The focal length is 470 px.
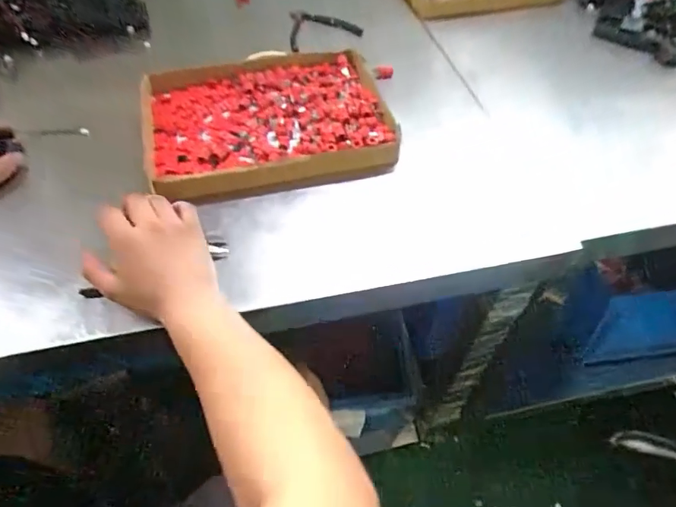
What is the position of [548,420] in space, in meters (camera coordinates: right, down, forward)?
(0.501, 0.398, 1.126)

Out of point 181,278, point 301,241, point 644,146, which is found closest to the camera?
point 181,278

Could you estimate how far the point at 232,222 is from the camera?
55.2 cm

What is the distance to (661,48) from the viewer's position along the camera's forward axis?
798 millimetres

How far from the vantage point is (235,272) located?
1.873 feet

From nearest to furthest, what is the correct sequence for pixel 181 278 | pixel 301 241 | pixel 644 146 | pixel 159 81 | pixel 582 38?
pixel 181 278, pixel 301 241, pixel 159 81, pixel 582 38, pixel 644 146

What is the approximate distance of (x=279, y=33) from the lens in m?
0.947

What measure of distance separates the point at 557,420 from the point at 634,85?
74.7 centimetres

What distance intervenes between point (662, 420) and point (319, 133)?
0.986 m

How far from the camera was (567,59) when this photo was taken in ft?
2.881

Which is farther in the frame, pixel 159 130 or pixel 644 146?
pixel 644 146

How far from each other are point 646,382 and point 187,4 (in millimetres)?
1313

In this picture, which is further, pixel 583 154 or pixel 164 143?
pixel 583 154

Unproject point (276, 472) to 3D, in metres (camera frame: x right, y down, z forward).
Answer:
(-0.039, 0.140, 0.304)

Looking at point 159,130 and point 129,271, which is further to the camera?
point 159,130

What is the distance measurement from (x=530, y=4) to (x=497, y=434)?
3.020ft

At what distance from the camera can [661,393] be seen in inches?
41.06

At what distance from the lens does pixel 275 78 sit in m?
0.678

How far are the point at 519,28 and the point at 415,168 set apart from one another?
336 millimetres

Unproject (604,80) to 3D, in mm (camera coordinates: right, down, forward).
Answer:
(493, -319, 876)

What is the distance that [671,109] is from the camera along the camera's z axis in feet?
2.863

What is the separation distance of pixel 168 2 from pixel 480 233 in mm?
890

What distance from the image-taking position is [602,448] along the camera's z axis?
106.8 centimetres
